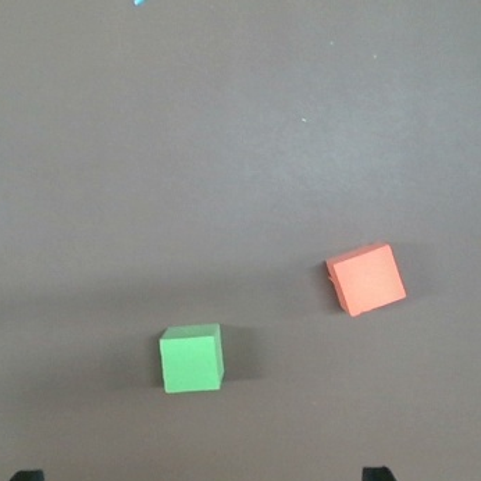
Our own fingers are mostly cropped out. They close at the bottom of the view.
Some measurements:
Lining the jaws up with the orange block requires a translation of 14 centimetres right and 2 centimetres up.
The depth of the green cube is 58 centimetres.
To center on the green cube, the arm must translate left.
